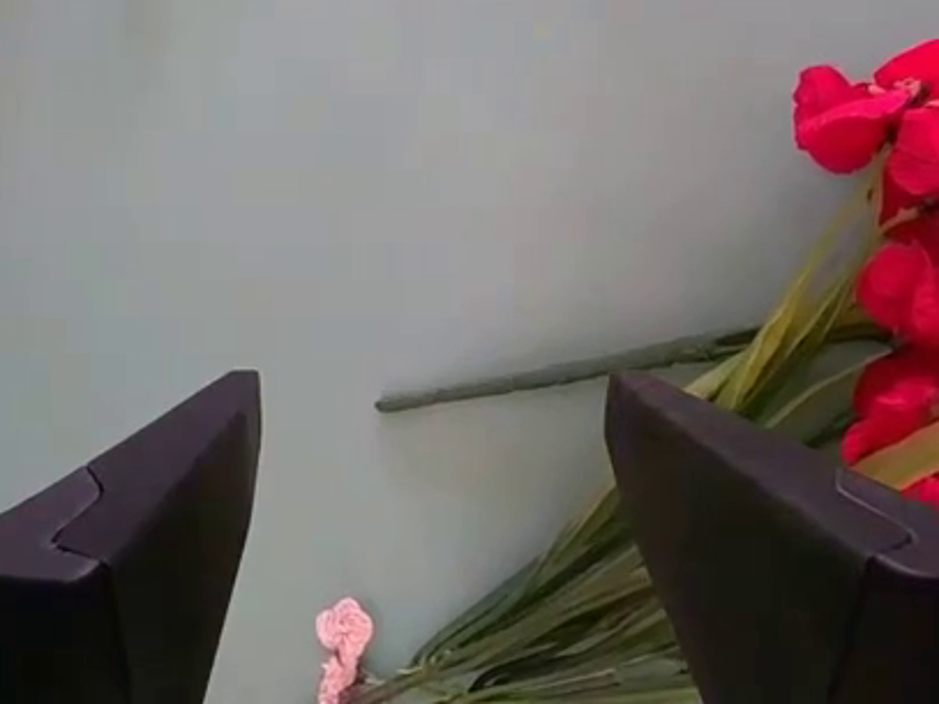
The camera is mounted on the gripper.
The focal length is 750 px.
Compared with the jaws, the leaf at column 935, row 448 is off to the right.
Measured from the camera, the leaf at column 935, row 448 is 0.11m away.
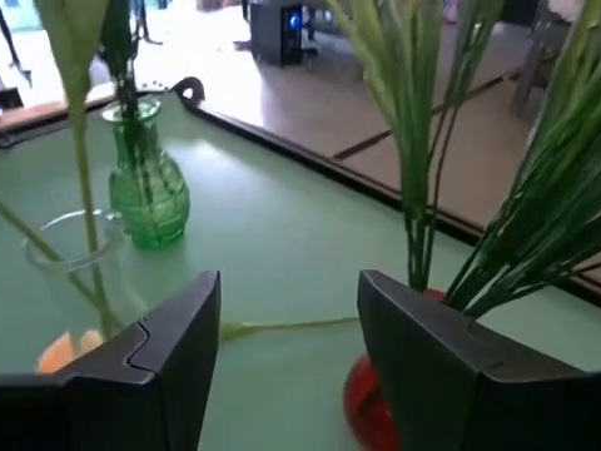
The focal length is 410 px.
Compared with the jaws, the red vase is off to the right.
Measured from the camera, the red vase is 0.23m away.
